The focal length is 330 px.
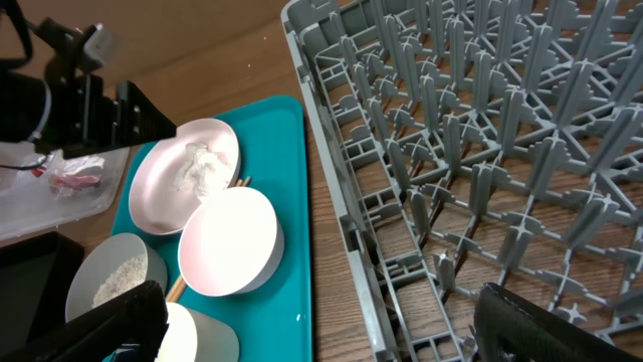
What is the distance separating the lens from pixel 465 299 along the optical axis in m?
0.28

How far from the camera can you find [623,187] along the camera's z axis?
0.28 metres

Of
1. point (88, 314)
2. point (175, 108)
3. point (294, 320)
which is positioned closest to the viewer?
point (88, 314)

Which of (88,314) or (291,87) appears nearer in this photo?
(88,314)

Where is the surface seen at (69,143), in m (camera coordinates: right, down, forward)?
(-0.240, -0.035, 0.311)

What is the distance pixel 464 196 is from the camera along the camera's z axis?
1.060 ft

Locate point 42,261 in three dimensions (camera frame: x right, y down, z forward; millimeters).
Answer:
(-435, 130, 509)

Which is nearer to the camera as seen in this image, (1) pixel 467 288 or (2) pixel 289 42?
(1) pixel 467 288

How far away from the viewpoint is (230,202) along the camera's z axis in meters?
0.38

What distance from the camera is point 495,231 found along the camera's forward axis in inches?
11.74

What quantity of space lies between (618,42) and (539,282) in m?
0.26

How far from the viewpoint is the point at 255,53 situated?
579mm

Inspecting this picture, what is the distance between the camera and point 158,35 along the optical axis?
0.63 meters

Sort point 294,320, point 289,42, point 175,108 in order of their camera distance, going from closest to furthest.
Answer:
point 294,320 < point 289,42 < point 175,108

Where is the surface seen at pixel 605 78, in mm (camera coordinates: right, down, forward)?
(281, -98, 316)

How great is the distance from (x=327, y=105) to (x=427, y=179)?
0.563ft

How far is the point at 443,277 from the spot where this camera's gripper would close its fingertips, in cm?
18.4

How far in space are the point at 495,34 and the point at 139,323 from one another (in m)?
0.45

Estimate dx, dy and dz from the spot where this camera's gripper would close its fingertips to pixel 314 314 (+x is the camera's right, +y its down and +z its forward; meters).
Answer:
(-0.003, 0.099, 0.229)

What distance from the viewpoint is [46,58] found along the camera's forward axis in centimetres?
65.3

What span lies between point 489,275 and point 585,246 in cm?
7.4

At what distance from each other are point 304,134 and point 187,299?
250 mm

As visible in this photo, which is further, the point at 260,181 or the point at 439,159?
the point at 260,181

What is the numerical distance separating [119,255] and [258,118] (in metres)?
0.26

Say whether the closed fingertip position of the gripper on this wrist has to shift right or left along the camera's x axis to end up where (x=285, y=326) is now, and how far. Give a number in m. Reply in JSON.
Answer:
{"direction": "left", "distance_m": 0.033}

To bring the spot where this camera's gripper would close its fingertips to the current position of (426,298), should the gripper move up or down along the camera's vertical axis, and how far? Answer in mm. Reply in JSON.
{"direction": "down", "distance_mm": 71}

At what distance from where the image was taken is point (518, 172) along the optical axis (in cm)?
31.9
